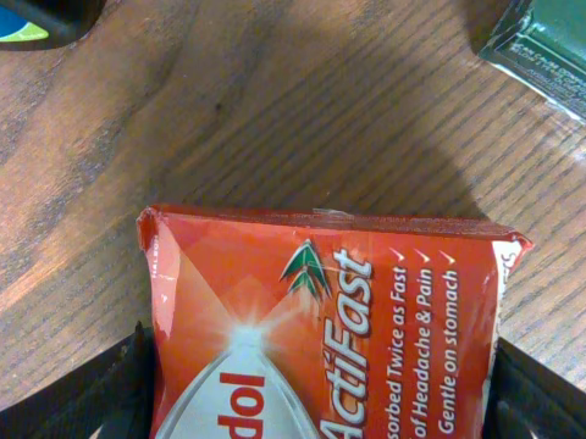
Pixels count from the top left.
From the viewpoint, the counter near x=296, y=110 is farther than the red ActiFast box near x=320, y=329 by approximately 0.031 m.
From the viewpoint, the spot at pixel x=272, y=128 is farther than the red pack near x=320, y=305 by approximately 0.032 m.
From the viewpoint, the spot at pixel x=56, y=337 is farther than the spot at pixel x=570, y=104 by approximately 0.026 m.
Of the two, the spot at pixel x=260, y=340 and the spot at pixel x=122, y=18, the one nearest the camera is the spot at pixel x=260, y=340.
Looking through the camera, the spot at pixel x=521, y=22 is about 0.081 m away.
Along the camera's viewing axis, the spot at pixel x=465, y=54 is 0.104 m out.
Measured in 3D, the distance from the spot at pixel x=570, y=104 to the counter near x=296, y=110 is 0.072 m.
